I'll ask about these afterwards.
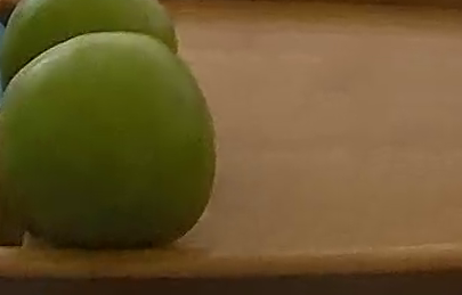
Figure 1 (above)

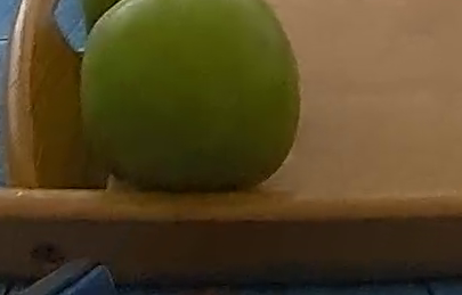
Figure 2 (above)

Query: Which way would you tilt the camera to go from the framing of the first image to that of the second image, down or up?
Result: down
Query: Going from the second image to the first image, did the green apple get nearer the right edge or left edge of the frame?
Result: left edge
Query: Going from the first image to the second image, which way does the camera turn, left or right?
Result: left
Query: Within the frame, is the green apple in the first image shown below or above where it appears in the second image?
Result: below
